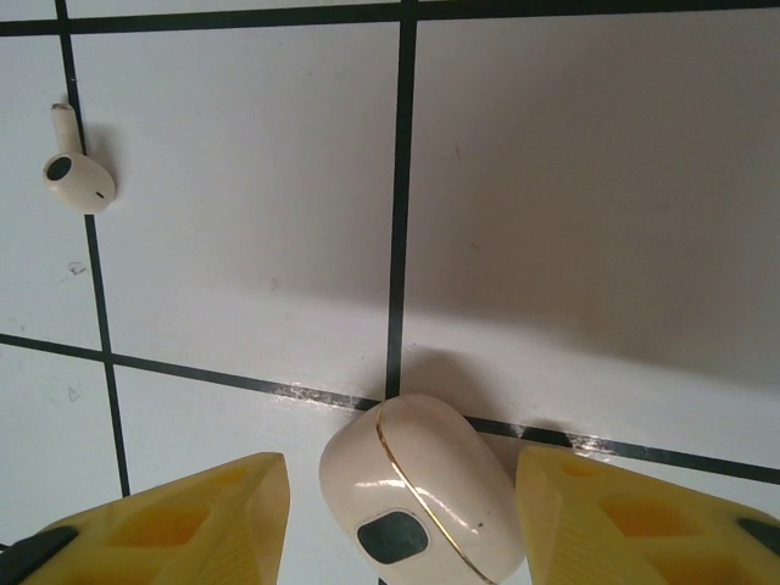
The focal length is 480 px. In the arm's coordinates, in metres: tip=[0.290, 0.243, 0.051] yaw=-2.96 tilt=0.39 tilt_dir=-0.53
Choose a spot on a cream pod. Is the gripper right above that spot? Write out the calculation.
Cream pod: at (418, 492)
Going straight down, the gripper lands at: (426, 423)
Offset right in the picture ≈ -0.001 m
Offset up in the picture ≈ -0.015 m
Picture right, in the arm's axes = (cos(yaw), sin(yaw)) = (cos(-2.96), sin(-2.96)) = (-0.984, -0.181)
Picture up, in the arm's axes = (-sin(yaw), cos(yaw)) = (0.181, -0.984)
Move = offset right · picture right + offset up · picture up = -0.001 · (-0.984, -0.181) + (-0.015) · (0.181, -0.984) = (-0.002, 0.015) m
Target = tip + move = (0.290, 0.243) + (-0.002, 0.015) = (0.288, 0.258) m
Length of the move = √((-0.002)² + 0.015²) = 0.015 m
Lined up (within 0.02 m)? 0.015 < 0.02, so yes
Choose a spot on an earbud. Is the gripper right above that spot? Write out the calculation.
Earbud: at (74, 177)
Going straight down, the gripper lands at: (426, 423)
Offset right in the picture ≈ -0.101 m
Offset up in the picture ≈ 0.060 m
Picture right, in the arm's axes = (cos(yaw), sin(yaw)) = (cos(-2.96), sin(-2.96)) = (-0.984, -0.181)
Picture up, in the arm's axes = (-sin(yaw), cos(yaw)) = (0.181, -0.984)
Move = offset right · picture right + offset up · picture up = -0.101 · (-0.984, -0.181) + 0.060 · (0.181, -0.984) = (0.110, -0.041) m
Target = tip + move = (0.290, 0.243) + (0.110, -0.041) = (0.400, 0.202) m
Length of the move = √(0.110² + (-0.041)²) = 0.117 m
Lined up (within 0.02 m)? 0.117 ≥ 0.02, so no
